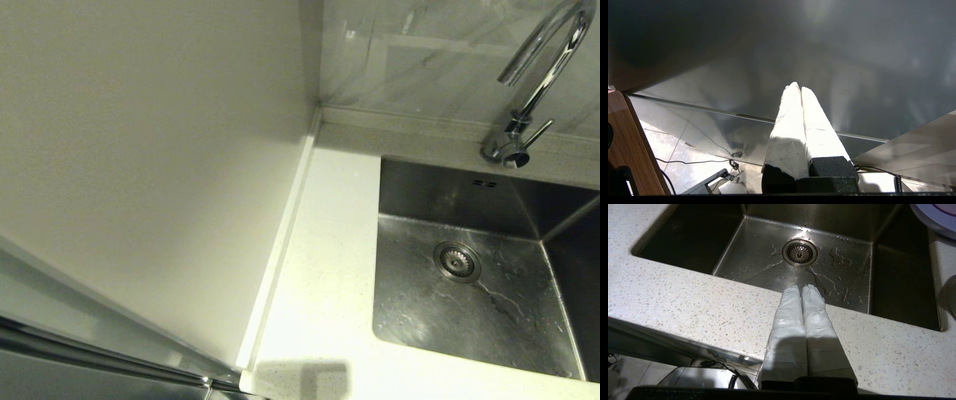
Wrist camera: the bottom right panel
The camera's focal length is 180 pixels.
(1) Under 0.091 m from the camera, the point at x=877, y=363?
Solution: No.
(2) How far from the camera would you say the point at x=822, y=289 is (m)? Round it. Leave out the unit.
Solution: 0.52
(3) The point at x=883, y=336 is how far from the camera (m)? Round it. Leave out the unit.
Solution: 0.23
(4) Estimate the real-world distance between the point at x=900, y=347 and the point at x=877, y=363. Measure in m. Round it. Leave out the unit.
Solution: 0.04
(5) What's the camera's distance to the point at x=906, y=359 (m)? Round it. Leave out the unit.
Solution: 0.21
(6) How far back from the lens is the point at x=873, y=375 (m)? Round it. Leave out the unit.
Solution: 0.20
